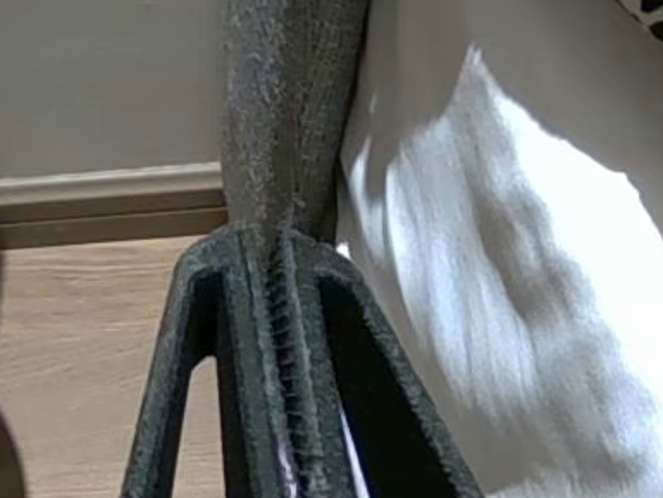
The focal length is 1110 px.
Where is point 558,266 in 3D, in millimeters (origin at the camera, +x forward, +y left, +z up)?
(341, -64, -5)

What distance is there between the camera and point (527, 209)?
1.170ft

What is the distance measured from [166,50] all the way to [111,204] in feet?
0.581

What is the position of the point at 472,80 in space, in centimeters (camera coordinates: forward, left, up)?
(39.4, -4.6, 5.7)

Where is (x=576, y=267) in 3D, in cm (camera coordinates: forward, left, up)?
(33.2, -6.8, -0.6)

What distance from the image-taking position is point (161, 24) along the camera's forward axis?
0.859 metres

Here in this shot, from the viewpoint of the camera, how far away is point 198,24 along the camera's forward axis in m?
0.867

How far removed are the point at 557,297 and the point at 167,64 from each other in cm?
60.6

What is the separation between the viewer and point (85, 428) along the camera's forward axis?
90.4 cm

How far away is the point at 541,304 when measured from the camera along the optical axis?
34.9 centimetres

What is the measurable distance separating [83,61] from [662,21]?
2.118ft

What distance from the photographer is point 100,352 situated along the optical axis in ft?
3.142

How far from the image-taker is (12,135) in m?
0.918

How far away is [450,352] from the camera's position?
0.415 meters

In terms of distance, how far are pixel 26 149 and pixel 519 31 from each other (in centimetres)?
64.7

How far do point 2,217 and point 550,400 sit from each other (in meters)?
0.738

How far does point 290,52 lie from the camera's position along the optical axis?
1.645 ft
